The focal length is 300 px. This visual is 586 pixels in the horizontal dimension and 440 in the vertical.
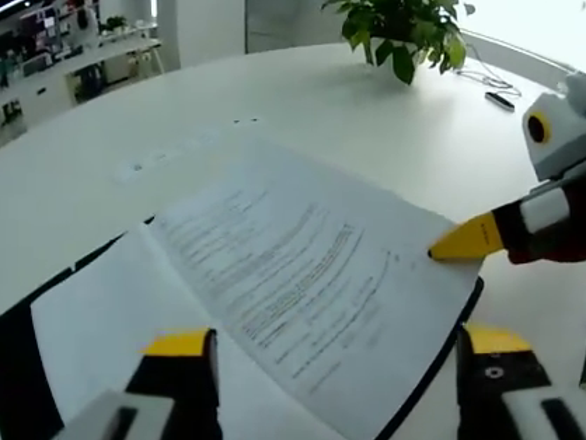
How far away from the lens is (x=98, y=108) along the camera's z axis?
652 mm

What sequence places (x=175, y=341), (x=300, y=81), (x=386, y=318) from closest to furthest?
(x=175, y=341), (x=386, y=318), (x=300, y=81)

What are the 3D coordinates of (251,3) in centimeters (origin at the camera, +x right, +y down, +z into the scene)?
(-60.1, -254.8, 282.8)

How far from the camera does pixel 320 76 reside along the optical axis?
2.494 feet

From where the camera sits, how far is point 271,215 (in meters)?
0.32

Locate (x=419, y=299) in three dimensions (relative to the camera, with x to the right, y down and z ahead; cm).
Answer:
(10.5, 6.9, 22.8)

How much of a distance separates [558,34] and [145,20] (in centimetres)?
717.7

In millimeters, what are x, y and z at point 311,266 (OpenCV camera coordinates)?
(16, 42, 263)

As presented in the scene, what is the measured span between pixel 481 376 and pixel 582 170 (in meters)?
0.17

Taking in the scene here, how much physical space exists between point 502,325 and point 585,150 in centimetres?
16.9

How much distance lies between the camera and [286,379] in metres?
0.19

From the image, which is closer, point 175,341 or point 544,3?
point 175,341

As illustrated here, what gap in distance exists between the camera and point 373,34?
0.63 metres

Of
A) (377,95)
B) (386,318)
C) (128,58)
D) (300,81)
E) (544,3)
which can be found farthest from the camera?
(128,58)

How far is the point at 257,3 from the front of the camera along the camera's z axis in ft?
9.11

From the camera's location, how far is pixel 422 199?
0.34 meters

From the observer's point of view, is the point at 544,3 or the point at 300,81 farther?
the point at 544,3

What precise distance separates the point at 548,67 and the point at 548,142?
7.069 feet

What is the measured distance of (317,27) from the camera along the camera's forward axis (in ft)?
8.14

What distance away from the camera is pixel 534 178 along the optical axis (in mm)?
380

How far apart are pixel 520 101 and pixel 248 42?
11.027 ft

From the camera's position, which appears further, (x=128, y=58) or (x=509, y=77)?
(x=128, y=58)

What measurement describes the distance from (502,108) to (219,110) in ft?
2.50
